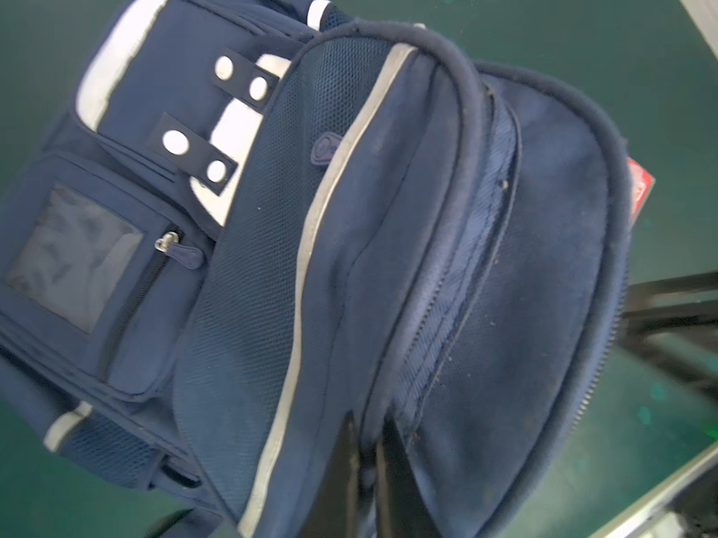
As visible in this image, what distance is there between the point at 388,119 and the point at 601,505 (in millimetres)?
392

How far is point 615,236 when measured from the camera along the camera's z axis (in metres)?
0.074

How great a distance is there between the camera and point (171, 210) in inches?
8.28

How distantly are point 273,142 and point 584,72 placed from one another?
0.396 m

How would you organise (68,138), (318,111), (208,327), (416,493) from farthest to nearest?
(68,138), (208,327), (318,111), (416,493)

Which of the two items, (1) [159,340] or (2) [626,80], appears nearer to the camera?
(1) [159,340]

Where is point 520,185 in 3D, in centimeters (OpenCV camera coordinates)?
(4.7, -2.3, 8.5)

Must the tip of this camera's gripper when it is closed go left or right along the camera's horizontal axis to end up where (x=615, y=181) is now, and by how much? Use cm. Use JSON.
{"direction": "right", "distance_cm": 6.4}

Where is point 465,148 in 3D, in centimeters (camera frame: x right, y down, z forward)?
(2.7, -2.8, 7.5)

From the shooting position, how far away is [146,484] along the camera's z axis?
21.5 cm

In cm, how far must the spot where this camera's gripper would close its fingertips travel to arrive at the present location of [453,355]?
3.7

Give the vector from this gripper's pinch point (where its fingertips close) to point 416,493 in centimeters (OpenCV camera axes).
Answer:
(1.0, -0.5, -3.2)

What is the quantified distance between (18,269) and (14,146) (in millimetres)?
151

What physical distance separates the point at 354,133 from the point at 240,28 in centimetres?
17.7

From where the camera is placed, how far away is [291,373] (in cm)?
13.6

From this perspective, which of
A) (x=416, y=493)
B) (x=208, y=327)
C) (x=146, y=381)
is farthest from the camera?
(x=146, y=381)

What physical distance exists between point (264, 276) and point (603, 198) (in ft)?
0.457

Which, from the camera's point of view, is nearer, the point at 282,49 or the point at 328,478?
the point at 328,478

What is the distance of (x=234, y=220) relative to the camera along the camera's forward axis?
17.4 centimetres

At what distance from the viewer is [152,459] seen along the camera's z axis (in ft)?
0.690

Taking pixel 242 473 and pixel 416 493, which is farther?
pixel 242 473

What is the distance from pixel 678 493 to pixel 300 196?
0.449 m

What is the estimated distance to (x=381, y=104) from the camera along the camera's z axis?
10.3 centimetres

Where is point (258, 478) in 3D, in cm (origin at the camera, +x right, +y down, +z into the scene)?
(-4.5, 8.8, 13.9)

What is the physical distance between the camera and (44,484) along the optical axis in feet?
0.842

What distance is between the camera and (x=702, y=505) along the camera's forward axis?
0.965 feet

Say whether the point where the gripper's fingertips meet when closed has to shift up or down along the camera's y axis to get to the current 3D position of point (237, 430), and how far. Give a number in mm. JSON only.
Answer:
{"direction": "down", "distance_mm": 25}
